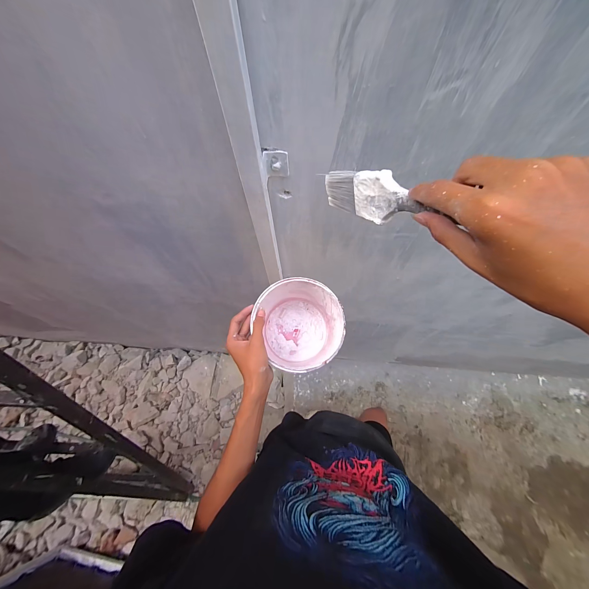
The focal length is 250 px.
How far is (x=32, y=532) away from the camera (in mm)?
1170

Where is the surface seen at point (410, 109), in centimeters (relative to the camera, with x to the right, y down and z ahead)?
(13.4, -21.4, 28.7)

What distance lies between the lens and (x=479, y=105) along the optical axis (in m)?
0.279

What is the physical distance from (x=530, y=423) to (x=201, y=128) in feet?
6.570

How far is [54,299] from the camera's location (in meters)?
0.990

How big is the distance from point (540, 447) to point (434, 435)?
0.553m

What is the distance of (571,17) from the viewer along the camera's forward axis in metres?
0.215

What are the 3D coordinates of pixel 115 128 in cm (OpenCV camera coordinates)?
(-24.2, -22.5, 33.6)

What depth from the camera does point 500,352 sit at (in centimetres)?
143.6

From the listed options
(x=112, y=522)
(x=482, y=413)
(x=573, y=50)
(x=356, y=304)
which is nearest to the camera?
(x=573, y=50)

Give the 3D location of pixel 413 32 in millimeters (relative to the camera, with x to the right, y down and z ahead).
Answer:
(111, -244, 231)

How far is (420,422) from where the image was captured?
1.396m

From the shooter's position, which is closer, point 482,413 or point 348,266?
point 348,266

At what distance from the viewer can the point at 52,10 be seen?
0.236 metres

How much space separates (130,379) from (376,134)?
1806 millimetres

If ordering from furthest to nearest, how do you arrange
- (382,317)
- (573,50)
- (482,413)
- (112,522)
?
1. (482,413)
2. (112,522)
3. (382,317)
4. (573,50)

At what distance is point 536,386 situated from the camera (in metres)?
1.469

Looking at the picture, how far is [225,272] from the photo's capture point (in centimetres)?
68.0

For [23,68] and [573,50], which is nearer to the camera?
[573,50]

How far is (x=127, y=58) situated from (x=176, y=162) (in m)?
0.124

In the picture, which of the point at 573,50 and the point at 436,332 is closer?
the point at 573,50

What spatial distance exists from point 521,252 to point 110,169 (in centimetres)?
52.4

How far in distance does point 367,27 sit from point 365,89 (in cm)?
5.0
